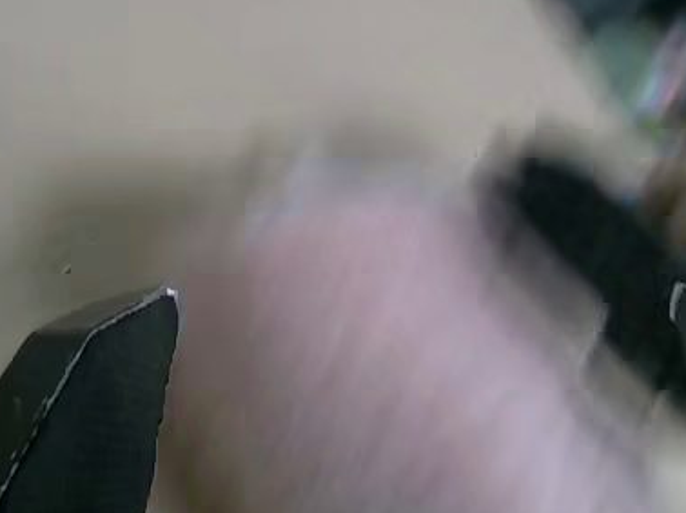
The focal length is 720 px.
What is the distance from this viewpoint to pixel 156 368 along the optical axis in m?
0.095

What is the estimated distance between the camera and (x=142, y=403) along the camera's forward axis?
3.48 inches

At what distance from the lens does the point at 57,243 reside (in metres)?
0.149

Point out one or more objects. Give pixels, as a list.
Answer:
- towel (416, 445)

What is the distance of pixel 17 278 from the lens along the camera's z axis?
0.453 ft

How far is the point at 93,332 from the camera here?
7.5 centimetres
